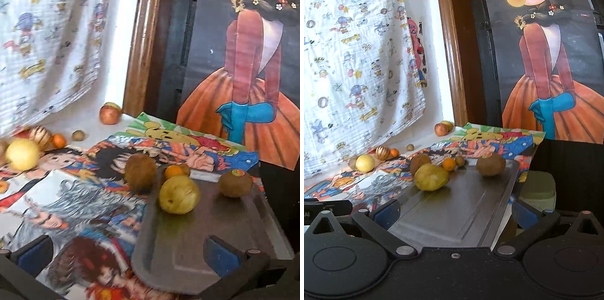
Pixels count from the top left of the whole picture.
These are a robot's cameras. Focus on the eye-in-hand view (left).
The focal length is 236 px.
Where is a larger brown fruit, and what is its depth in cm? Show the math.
Pixel: (141, 172)
Endpoints: (137, 194), (144, 153)
Apparent size = √((144 - 137)² + (194 - 153)²) = 42 px
True size ≈ 6.3 cm
Distance = focal length × true size / apparent size = 236 × 6.3 / 42 = 35.4 cm
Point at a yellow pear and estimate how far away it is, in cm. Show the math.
Pixel: (178, 195)
Endpoints: (169, 213), (189, 178)
Apparent size = √((189 - 169)² + (213 - 178)²) = 40 px
True size ≈ 5.3 cm
Distance = focal length × true size / apparent size = 236 × 5.3 / 40 = 31.3 cm
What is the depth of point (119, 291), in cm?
18.8
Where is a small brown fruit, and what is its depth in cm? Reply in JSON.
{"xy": [186, 168], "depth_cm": 41.8}
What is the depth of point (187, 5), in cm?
74.3
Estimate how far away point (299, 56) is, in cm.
67.2
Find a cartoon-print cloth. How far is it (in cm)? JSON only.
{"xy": [69, 214], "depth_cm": 28.4}
